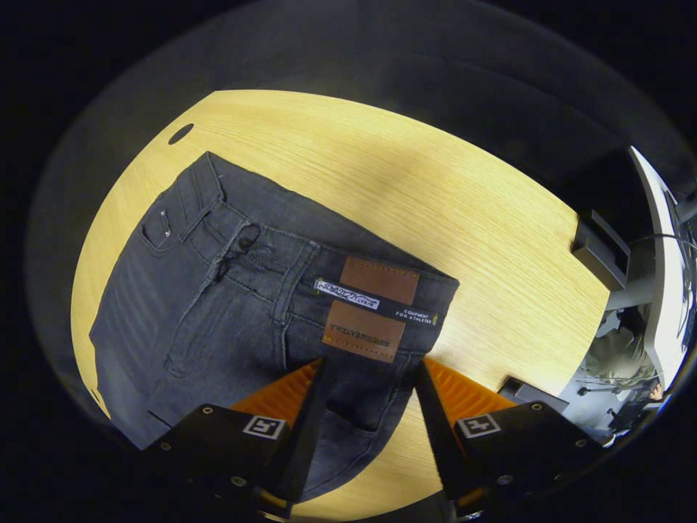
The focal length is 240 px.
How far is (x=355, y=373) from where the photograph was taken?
0.128 meters

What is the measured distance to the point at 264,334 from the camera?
138 millimetres

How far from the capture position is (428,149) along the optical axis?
16.7 centimetres

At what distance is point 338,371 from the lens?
129 mm

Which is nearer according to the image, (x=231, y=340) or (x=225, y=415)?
(x=225, y=415)

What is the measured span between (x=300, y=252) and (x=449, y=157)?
0.485 ft

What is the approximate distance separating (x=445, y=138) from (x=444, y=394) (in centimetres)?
22.3

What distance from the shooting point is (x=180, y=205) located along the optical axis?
0.571ft

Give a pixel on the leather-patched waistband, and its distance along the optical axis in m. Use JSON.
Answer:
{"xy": [373, 309], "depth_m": 0.132}

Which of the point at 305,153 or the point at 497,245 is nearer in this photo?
the point at 497,245

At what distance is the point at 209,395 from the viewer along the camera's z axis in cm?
12.7

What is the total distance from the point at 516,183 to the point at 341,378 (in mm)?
224

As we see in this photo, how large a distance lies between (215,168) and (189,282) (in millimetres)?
126

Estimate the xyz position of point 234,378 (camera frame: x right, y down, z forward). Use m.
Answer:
(-0.083, 0.091, 0.130)

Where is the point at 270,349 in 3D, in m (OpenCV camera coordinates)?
(-0.052, 0.064, 0.135)

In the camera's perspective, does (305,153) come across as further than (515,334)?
Yes

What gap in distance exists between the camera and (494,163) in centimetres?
16.1

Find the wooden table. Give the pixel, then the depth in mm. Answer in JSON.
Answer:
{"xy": [482, 218], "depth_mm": 149}

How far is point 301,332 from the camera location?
0.137 meters
